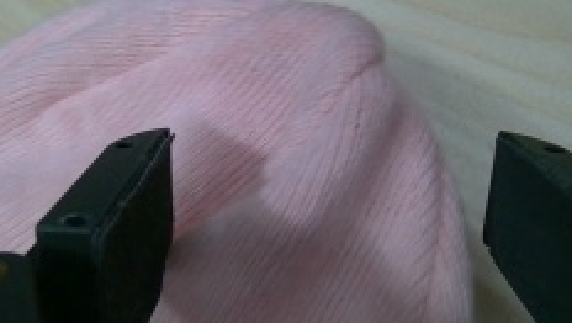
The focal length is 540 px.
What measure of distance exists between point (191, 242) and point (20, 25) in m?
0.136

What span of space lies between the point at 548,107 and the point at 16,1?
0.176 meters

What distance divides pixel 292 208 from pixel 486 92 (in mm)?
66

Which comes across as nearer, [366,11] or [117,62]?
[117,62]

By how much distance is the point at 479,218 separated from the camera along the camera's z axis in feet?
0.417

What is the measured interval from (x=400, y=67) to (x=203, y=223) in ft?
0.259

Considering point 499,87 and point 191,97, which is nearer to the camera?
point 191,97

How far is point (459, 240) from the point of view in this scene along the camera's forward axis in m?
0.096

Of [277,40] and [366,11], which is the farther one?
[366,11]

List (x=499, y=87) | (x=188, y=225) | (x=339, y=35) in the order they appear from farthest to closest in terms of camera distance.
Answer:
(x=499, y=87) → (x=339, y=35) → (x=188, y=225)

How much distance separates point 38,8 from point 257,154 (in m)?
0.123

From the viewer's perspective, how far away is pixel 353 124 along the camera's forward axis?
0.337 feet

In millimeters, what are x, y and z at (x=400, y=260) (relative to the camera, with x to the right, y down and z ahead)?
(21, 18, 100)

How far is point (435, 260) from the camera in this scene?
0.329 feet

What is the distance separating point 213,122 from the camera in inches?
4.11

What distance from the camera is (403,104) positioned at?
4.26 inches

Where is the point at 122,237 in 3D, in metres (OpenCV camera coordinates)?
(-0.021, 0.010, 0.068)

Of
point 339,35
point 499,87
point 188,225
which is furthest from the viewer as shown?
point 499,87

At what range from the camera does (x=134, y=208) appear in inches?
2.84

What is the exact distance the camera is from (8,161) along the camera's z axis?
11.5 centimetres

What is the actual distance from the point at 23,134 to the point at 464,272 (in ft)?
0.321

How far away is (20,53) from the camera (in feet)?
0.400

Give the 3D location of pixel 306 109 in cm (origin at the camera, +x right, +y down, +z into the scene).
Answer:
(0.4, -1.0, 10.6)
